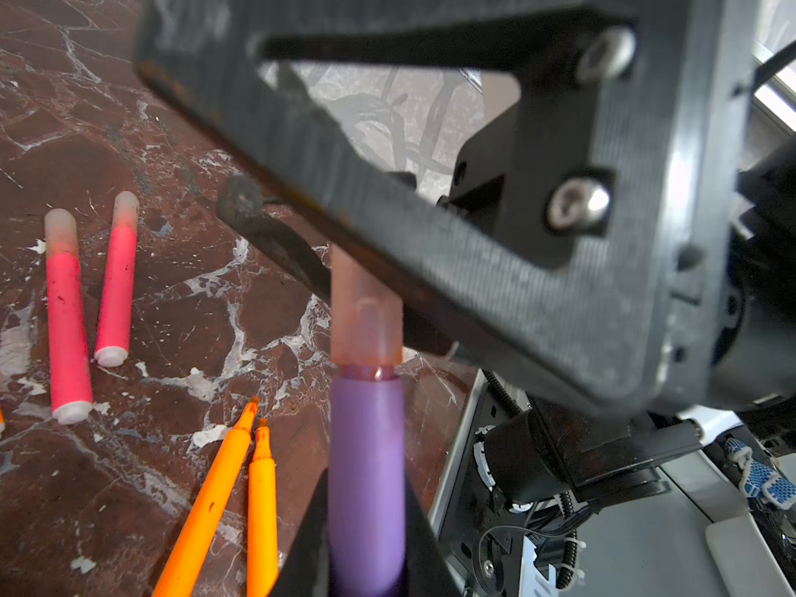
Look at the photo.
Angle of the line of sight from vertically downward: 57 deg
